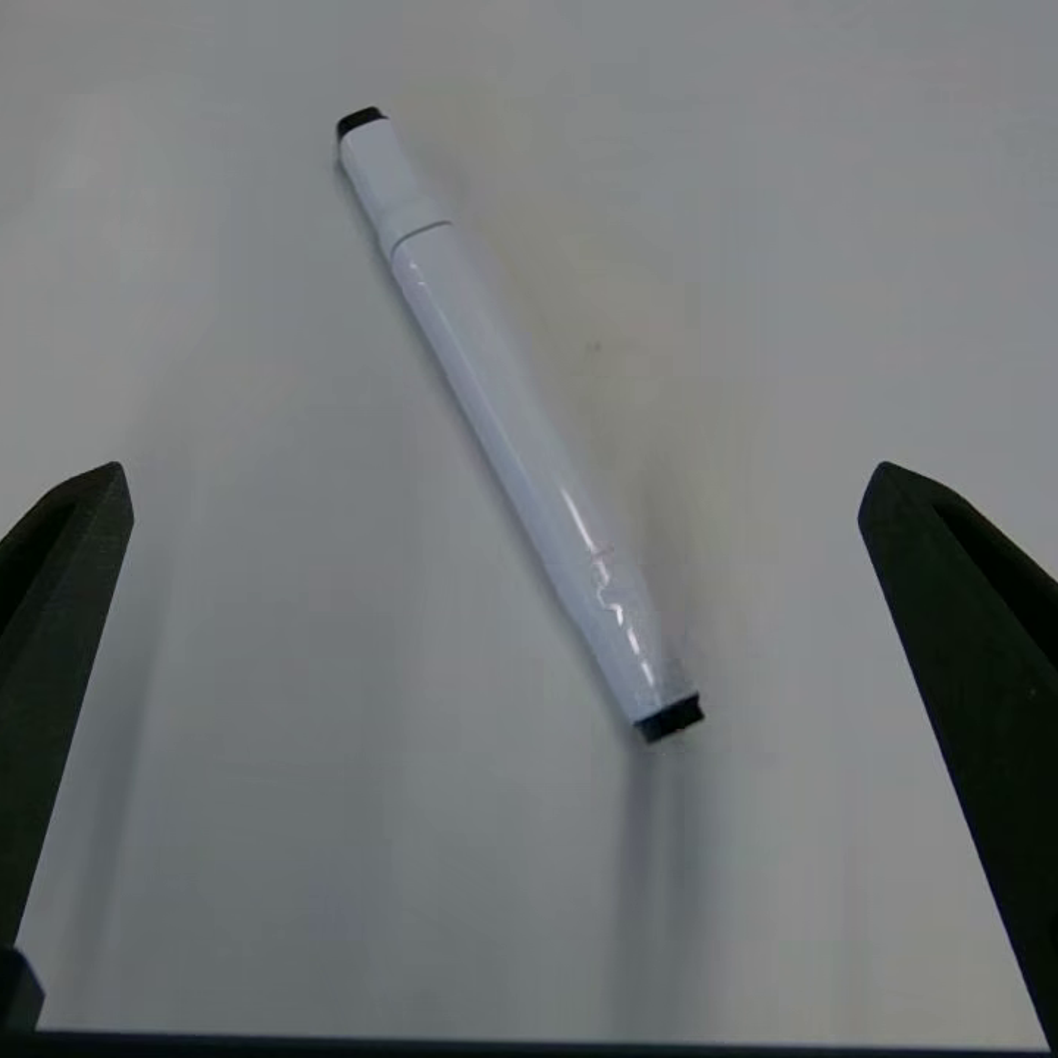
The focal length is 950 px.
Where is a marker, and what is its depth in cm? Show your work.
Pixel: (513, 419)
Edges: (476, 443), (544, 407)
Size in pixels = √((544 - 476)² + (443 - 407)²) = 77 px
Actual size ≈ 1.7 cm
Depth = focal length × actual size / size in pixels = 950 × 1.7 / 77 = 21.0 cm
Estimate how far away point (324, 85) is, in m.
0.25
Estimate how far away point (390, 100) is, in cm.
24.9
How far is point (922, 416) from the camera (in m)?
0.23
